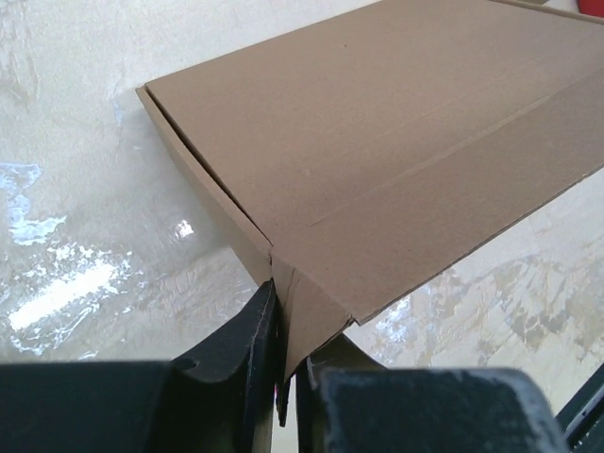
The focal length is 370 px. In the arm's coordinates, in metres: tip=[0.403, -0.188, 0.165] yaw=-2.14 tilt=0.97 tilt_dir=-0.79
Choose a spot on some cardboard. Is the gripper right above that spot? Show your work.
Cardboard: at (360, 146)
Going straight down, the gripper lands at: (236, 277)
Offset right in the image: about 0.038 m
Offset up in the image: about 0.067 m
Image right, in the arm's axes = (cos(yaw), sin(yaw)) = (cos(-2.14), sin(-2.14)) = (-0.539, -0.842)
Image up, in the arm's axes = (-sin(yaw), cos(yaw)) = (0.842, -0.539)
Move = offset right * image right + offset up * image up = 0.038 * (-0.539, -0.842) + 0.067 * (0.842, -0.539) = (0.036, -0.068) m
Goal = tip + move = (0.403, -0.188) + (0.036, -0.068) = (0.439, -0.256) m
Length of the move = sqrt(0.036^2 + (-0.068)^2) = 0.077 m
Lined up (within 0.02 m)? 0.077 >= 0.02, so no
